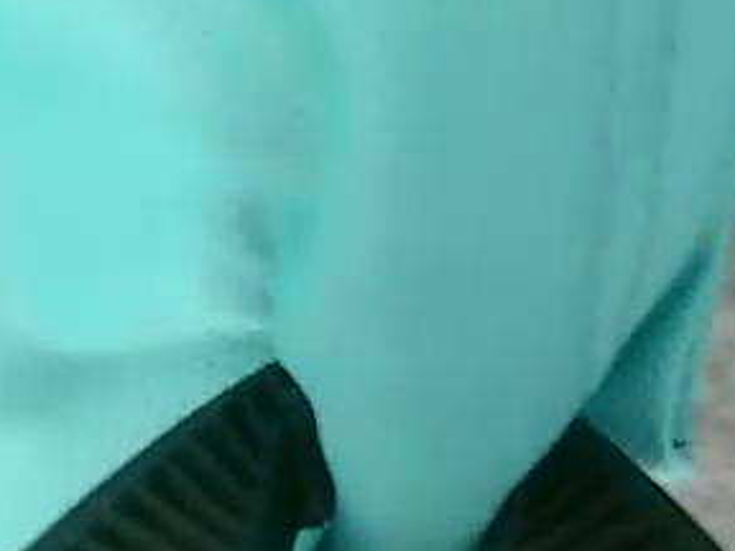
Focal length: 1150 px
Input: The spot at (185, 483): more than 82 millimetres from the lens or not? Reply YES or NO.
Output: YES
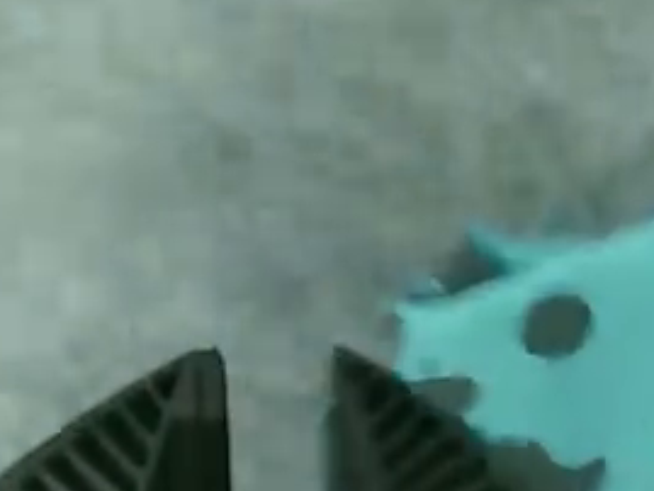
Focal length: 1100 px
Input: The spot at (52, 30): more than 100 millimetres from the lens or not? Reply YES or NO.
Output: YES
